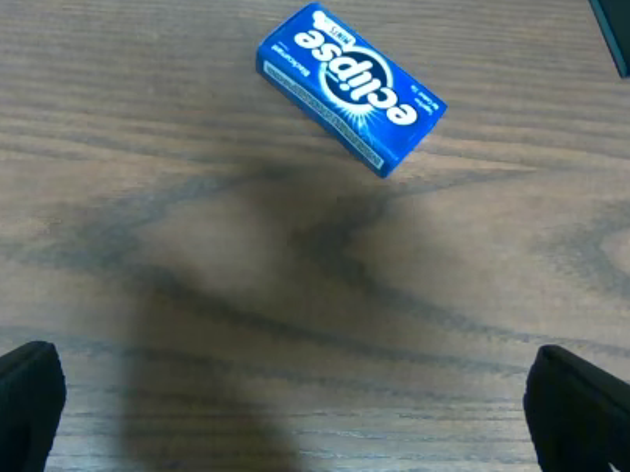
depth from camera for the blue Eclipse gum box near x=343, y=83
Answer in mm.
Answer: approximately 209 mm
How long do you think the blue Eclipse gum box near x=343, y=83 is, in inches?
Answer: approximately 3.0 in
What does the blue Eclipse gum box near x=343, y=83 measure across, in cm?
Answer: approximately 3.8 cm
